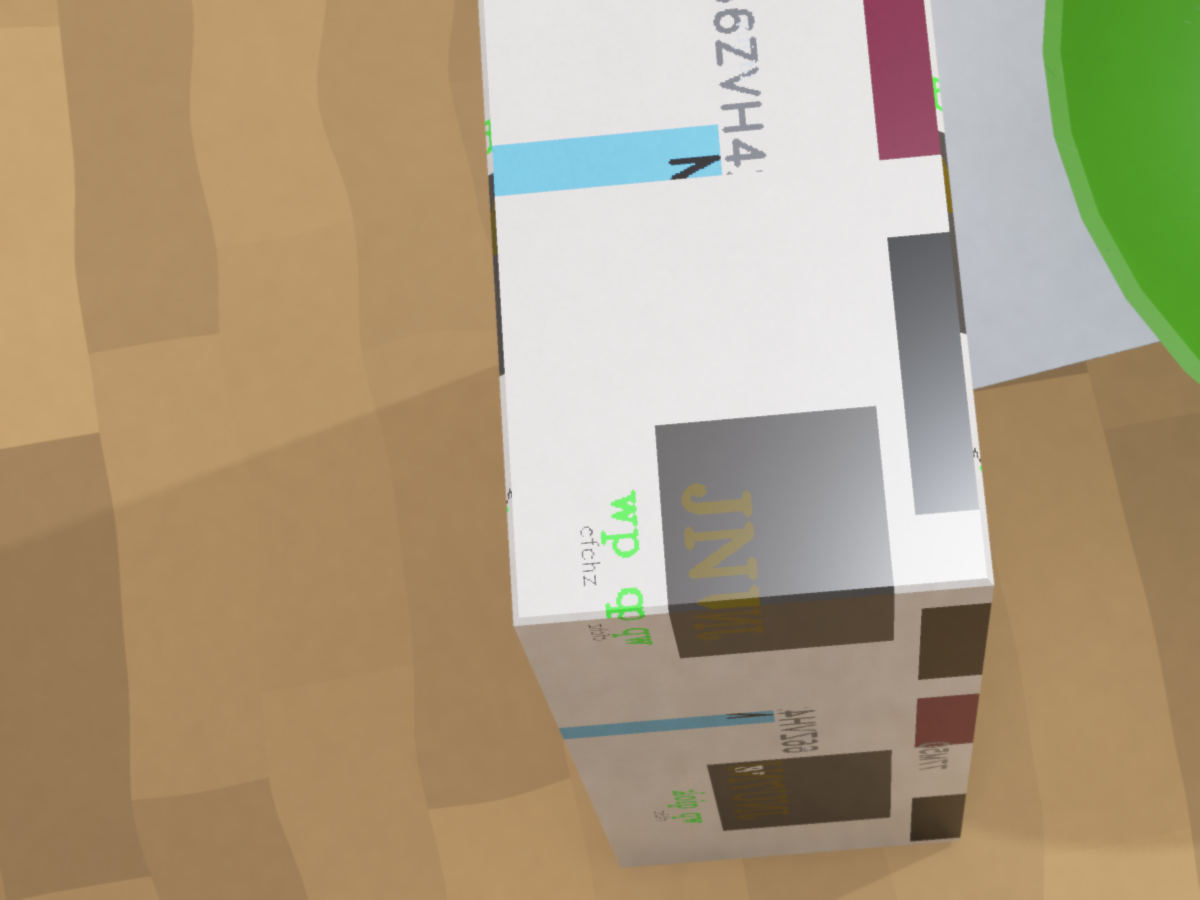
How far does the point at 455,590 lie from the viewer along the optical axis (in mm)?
542

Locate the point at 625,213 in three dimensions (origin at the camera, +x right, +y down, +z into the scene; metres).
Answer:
(0.003, -0.030, 0.385)

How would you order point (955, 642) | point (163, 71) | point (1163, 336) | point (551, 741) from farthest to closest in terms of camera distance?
point (163, 71)
point (551, 741)
point (1163, 336)
point (955, 642)

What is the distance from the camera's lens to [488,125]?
0.391 meters

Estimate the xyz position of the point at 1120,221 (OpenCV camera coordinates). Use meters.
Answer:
(0.088, -0.038, 0.511)

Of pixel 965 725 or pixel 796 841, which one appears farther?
pixel 796 841

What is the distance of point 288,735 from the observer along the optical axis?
537 mm

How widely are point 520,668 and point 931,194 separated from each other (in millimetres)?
179

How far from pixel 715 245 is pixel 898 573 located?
0.160ft

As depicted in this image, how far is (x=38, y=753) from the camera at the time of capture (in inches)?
21.25

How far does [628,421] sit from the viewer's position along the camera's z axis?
37.6 centimetres

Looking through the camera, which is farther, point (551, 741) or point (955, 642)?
point (551, 741)

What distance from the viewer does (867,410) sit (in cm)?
37.4

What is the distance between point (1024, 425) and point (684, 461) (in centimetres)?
18.1

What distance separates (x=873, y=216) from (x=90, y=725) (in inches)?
8.54

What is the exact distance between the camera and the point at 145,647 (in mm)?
544

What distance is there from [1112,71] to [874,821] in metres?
0.137

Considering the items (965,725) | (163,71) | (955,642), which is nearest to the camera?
(955,642)

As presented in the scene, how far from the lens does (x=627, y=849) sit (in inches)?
20.00

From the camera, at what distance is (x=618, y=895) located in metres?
0.523

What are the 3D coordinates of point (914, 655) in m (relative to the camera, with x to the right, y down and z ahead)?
(0.041, 0.027, 0.396)

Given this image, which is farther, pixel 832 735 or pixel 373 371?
pixel 373 371

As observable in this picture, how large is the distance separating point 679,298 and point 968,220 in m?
0.186
